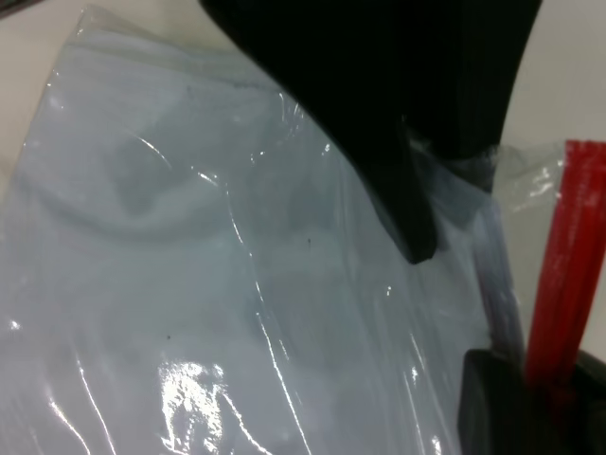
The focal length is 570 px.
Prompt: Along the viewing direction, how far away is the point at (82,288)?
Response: 23.0 cm

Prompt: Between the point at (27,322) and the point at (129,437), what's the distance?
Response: 5.9 cm

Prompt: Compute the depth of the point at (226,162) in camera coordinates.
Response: 24.4 cm

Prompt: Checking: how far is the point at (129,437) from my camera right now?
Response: 22.0 cm

